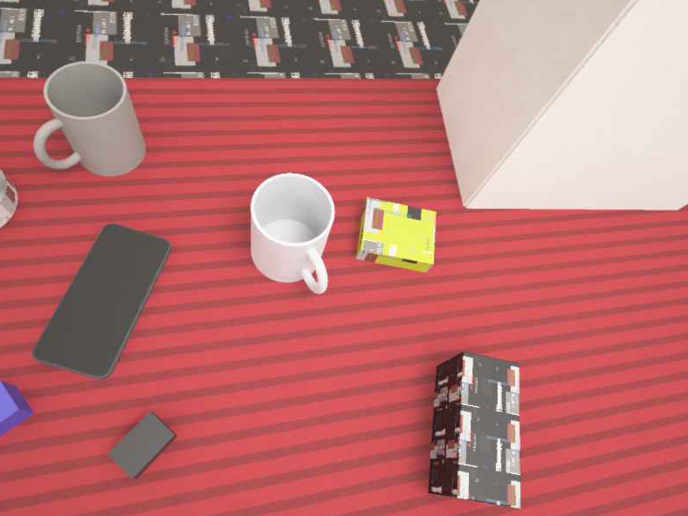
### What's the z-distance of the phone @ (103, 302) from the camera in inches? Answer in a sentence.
The scene depth at the phone @ (103, 302) is 18.7 in.

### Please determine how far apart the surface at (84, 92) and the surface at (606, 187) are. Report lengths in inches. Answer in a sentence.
A straight line from the surface at (84, 92) to the surface at (606, 187) would be 25.3 in long.

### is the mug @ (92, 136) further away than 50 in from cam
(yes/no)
No

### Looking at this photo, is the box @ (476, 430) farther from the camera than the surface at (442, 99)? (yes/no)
No

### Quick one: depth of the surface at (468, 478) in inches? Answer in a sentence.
In camera coordinates, the surface at (468, 478) has a depth of 15.9 in.

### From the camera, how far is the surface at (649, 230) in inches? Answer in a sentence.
In this image, the depth of the surface at (649, 230) is roughly 26.0 in.

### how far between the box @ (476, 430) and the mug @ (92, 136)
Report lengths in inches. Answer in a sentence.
A string stretched from the box @ (476, 430) to the mug @ (92, 136) would measure 18.8 in.

